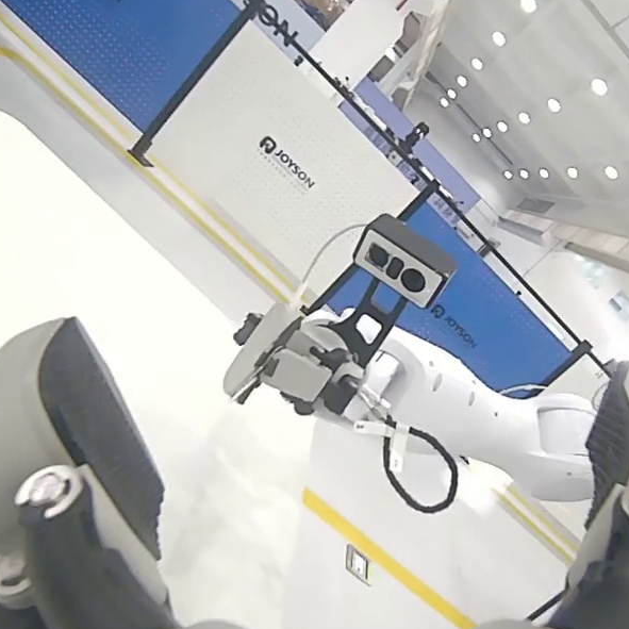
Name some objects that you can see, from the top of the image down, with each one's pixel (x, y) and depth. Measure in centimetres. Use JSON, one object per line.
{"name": "white partition panel", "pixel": [254, 142], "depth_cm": 313.5}
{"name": "blue partition panel", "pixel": [478, 317], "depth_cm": 348.4}

